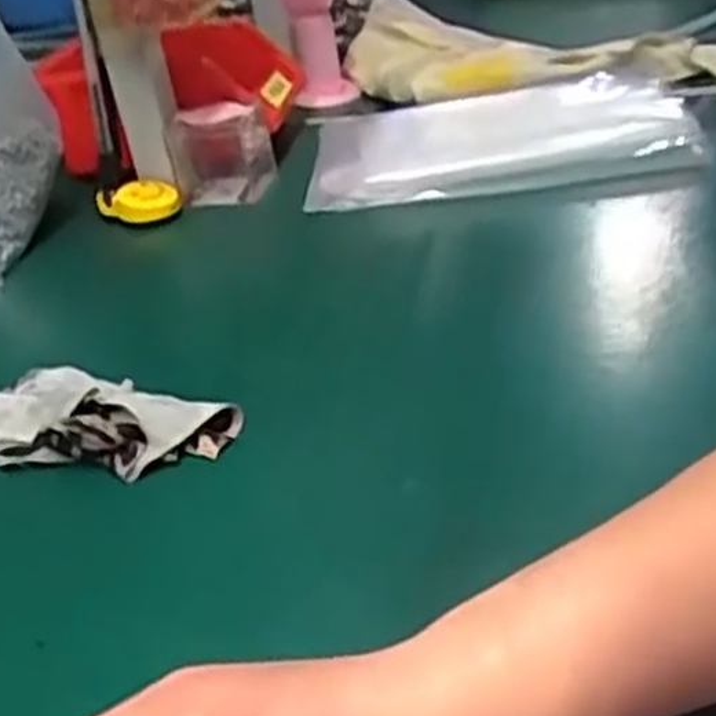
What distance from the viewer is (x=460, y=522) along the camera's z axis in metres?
0.800

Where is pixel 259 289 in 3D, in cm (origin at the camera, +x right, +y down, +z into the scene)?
(-6.1, -4.2, 69.1)

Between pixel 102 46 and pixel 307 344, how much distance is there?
237 millimetres

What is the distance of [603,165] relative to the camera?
2.233ft

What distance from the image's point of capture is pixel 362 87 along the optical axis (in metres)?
0.929

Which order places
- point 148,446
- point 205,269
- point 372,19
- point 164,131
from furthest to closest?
point 372,19, point 164,131, point 205,269, point 148,446

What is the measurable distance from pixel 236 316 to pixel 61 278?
0.141 m

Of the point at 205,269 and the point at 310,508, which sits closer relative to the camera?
the point at 205,269

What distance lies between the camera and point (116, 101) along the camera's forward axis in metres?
0.774

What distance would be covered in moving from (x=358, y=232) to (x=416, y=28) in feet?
1.030

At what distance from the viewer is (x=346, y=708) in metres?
0.227

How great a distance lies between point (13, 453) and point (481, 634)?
0.313 meters

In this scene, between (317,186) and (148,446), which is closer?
(148,446)

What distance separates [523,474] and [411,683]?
53.9 centimetres

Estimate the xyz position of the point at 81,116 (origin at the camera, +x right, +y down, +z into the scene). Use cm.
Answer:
(-19.9, -17.3, 81.8)

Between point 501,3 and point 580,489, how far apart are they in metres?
0.674

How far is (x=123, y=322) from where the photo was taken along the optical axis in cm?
73.7

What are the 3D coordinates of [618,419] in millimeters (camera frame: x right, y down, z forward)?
(182, 43, 736)

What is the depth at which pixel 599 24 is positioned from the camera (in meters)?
1.138

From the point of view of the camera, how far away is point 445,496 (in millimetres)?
786

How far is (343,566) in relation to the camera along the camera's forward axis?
0.814 m

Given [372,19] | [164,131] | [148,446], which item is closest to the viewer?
[148,446]
